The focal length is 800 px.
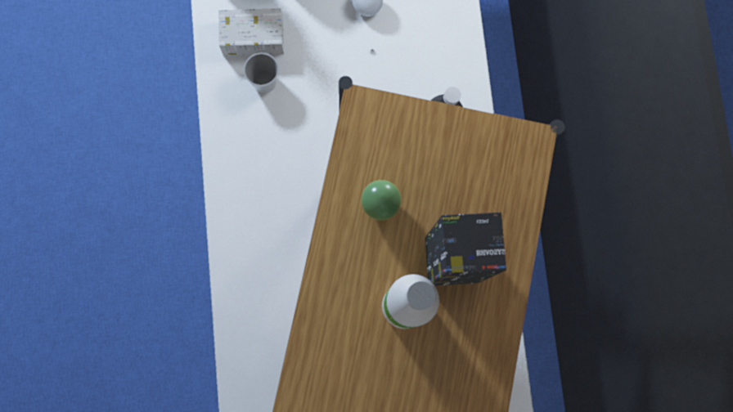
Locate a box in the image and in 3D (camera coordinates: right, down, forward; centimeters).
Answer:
(250,32), at (-24.5, -36.8, 170.1)

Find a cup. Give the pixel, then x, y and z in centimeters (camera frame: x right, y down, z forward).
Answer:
(262,72), at (-22.7, -29.1, 174.7)

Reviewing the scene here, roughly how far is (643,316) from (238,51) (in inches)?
39.44

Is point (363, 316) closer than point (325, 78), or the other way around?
point (363, 316)

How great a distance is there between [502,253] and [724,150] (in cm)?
53.1

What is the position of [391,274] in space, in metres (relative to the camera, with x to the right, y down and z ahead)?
(0.034, 0.092, 1.080)

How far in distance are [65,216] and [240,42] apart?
921mm

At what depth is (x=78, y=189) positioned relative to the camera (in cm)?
230.7

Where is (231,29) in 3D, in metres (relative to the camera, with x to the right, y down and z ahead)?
(-0.285, -0.375, 1.701)

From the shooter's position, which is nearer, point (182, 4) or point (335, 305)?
point (335, 305)

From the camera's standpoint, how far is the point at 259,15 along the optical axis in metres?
1.708

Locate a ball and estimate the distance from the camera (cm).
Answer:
[381,199], 104.3 cm

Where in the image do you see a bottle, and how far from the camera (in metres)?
(411, 302), 0.844 metres

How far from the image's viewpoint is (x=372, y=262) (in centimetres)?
108.2

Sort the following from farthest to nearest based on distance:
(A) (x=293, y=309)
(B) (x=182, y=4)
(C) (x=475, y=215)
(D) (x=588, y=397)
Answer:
(B) (x=182, y=4) → (D) (x=588, y=397) → (A) (x=293, y=309) → (C) (x=475, y=215)

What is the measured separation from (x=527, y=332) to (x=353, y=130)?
1.335 m

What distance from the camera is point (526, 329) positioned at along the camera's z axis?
89.53 inches

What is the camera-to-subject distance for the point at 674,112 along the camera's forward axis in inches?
53.75

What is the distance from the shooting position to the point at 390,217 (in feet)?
3.481

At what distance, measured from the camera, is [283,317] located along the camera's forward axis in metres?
1.662

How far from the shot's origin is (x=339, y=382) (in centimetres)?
105.3
